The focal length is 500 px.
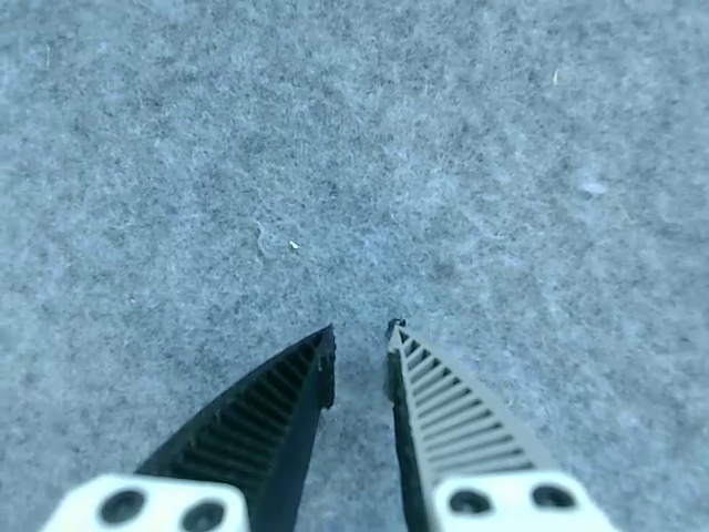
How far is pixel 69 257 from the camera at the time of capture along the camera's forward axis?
0.150 metres

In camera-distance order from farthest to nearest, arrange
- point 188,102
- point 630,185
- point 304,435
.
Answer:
point 188,102
point 630,185
point 304,435

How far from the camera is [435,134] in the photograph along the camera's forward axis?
0.138m

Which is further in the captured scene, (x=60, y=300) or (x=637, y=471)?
(x=60, y=300)

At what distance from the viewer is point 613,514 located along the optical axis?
12.2cm

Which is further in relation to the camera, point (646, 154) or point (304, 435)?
point (646, 154)

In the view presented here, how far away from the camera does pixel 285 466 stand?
0.295 ft

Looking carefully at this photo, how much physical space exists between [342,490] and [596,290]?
8.3 centimetres

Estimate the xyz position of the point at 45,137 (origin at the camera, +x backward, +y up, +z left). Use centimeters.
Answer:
(-15.4, 4.0, 9.4)

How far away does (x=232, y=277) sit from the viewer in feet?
0.469

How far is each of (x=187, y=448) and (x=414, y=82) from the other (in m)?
0.110

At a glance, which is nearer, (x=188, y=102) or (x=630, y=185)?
(x=630, y=185)

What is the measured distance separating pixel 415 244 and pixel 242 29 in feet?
0.273

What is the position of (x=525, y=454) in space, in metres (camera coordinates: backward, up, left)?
(-0.084, -0.031, -0.029)

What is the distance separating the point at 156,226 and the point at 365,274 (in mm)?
63

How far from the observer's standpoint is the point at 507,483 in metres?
0.076

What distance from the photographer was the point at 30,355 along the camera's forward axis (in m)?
0.148

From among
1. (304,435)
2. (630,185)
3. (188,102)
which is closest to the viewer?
(304,435)

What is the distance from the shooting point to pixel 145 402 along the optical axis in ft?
0.466

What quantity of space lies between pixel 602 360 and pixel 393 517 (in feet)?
0.217

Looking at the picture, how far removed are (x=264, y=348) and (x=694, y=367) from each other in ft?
0.361

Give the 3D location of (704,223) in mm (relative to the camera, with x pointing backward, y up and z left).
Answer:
(-127, 12, -89)

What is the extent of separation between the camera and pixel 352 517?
0.130 meters
